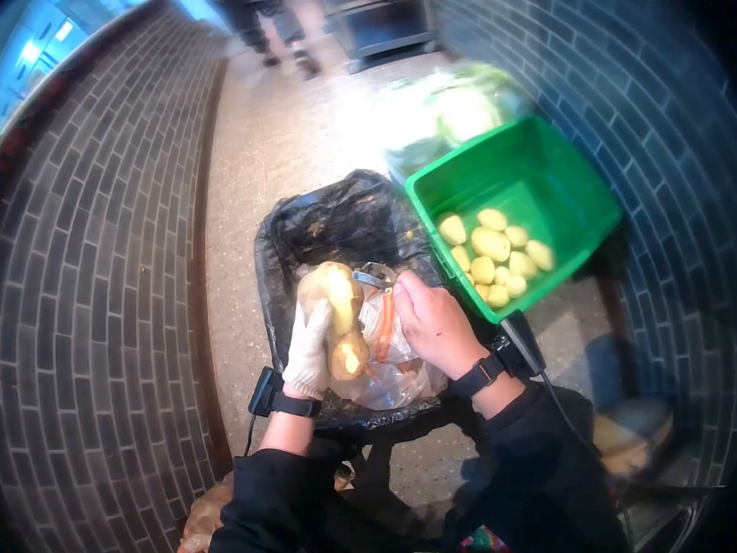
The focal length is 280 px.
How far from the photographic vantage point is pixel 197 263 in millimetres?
1022

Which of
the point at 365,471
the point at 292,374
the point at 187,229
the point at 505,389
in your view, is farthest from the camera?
the point at 187,229

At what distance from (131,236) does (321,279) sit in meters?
0.842

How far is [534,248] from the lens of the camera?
73.1 cm

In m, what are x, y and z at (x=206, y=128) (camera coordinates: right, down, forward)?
(-0.944, -0.894, 1.316)

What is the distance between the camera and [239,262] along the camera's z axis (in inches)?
40.23

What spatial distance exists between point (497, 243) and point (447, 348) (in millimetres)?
581

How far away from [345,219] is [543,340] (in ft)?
2.253

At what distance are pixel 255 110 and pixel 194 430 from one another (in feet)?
5.283

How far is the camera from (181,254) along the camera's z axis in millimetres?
937

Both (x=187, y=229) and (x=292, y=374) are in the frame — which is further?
(x=187, y=229)

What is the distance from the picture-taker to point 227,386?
2.967 ft

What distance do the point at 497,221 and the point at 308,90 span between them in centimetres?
122.6

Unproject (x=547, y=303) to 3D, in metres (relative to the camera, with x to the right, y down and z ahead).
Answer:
(0.565, 0.082, 0.760)

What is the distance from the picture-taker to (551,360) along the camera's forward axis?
0.722 meters

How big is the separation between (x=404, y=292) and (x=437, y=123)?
628 millimetres

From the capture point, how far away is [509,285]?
69.0 cm

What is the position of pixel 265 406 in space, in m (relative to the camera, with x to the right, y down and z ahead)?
(-0.132, 0.169, 0.323)

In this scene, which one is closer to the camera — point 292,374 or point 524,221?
point 292,374

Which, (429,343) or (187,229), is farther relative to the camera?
(187,229)

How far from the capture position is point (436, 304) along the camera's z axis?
0.947ft

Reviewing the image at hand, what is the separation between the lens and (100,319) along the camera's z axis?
50.1cm

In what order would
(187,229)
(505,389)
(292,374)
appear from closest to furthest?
1. (505,389)
2. (292,374)
3. (187,229)
